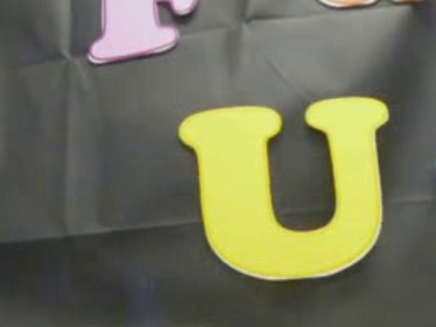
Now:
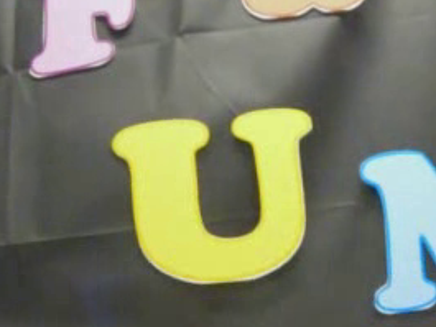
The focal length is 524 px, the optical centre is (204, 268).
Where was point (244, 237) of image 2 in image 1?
[317, 231]
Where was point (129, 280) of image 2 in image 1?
[191, 275]
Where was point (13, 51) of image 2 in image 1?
[70, 37]
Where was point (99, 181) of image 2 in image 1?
[162, 171]
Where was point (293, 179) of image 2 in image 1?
[370, 171]
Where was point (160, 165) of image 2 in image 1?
[230, 154]
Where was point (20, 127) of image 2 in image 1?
[78, 114]
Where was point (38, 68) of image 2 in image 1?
[97, 53]
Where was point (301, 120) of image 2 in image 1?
[378, 110]
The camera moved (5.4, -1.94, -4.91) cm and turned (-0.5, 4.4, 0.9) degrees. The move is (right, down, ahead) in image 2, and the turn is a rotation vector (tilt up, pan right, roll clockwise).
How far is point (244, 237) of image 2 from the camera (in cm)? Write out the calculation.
Same point in image 1: (317, 231)
Lens distortion: too large to triangulate
Depth by eye ≈ 92.0 cm
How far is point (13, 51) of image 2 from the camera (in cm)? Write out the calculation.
Same point in image 1: (70, 37)
Lens distortion: too large to triangulate
Depth by eye ≈ 101.3 cm
